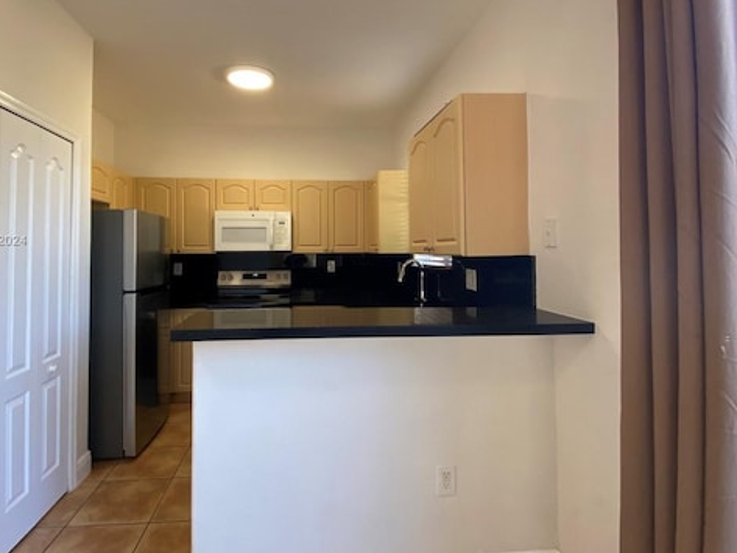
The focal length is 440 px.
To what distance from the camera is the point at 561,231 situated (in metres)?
1.70

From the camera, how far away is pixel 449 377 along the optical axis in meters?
1.73

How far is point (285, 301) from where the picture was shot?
3.85 m

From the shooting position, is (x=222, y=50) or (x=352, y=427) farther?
(x=222, y=50)

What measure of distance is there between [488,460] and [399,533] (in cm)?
43

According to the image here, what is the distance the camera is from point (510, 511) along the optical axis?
180 cm

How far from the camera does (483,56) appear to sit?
224 centimetres

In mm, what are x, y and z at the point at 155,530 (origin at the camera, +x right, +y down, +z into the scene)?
(-983, 1149, 2019)

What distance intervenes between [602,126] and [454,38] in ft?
4.48

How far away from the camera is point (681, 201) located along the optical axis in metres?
1.04

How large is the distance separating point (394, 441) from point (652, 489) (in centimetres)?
78

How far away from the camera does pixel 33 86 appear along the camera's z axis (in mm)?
1781

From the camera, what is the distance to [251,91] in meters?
3.16

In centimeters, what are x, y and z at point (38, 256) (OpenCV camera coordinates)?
(-154, -10, 190)

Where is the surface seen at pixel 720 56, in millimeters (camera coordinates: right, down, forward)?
(714, -455, 944)

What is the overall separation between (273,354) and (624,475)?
3.51ft

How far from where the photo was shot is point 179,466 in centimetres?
263

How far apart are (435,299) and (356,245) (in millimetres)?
1588

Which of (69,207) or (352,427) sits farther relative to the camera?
(69,207)

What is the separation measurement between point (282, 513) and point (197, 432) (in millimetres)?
425

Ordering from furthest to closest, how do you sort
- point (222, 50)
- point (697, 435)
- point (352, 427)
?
point (222, 50)
point (352, 427)
point (697, 435)

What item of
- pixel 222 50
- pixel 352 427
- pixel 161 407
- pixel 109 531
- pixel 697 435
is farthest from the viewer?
pixel 161 407
